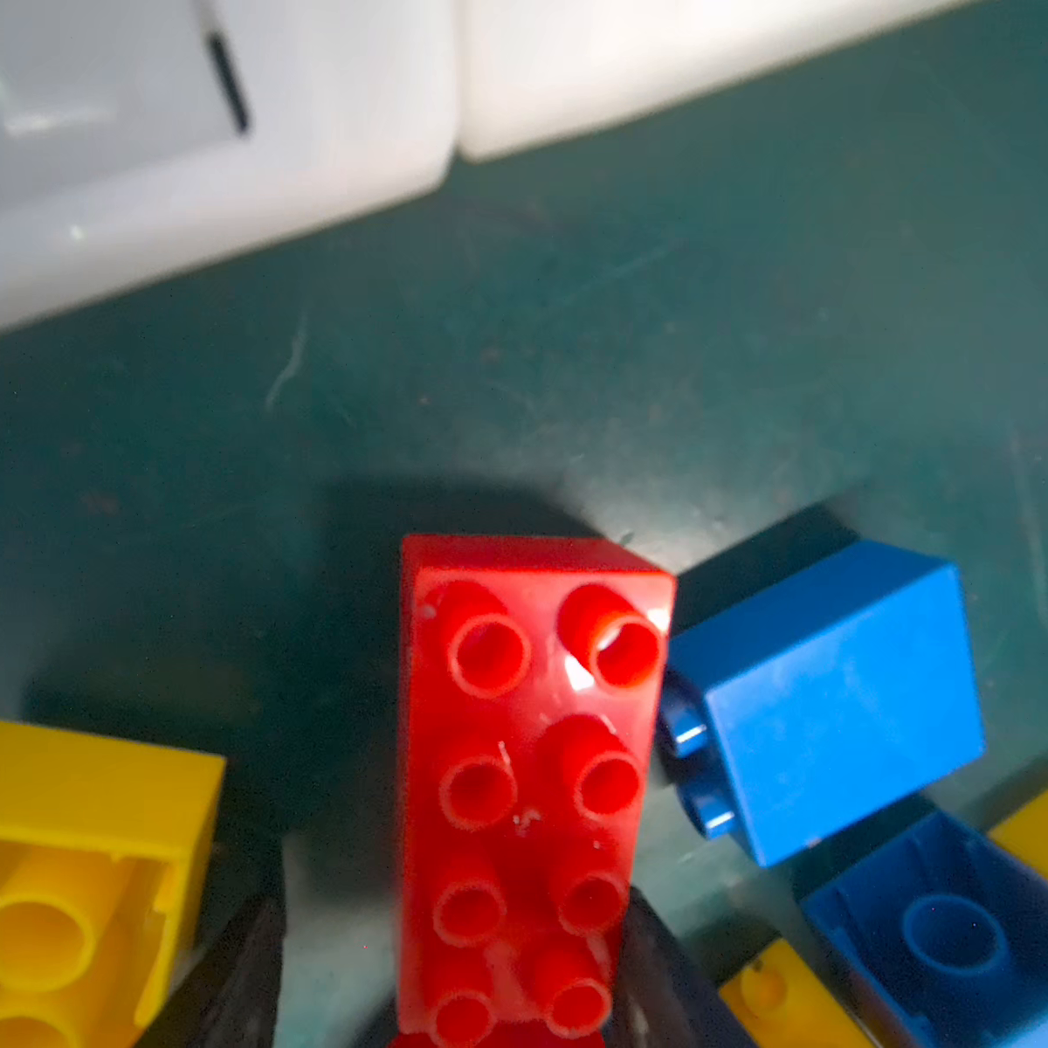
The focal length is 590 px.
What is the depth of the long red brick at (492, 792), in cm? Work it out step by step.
Physical size ≈ 3.0 cm
Opposite edges: (399, 791), (645, 794)
Size in the image = √((645 − 399)² + (794 − 791)²) = 246 px
Distance = focal length × physical size ÷ size in the image = 590 × 3.0 ÷ 246 = 7.2 cm
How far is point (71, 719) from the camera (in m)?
0.09
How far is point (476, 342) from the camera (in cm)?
7.9
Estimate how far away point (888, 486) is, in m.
0.09
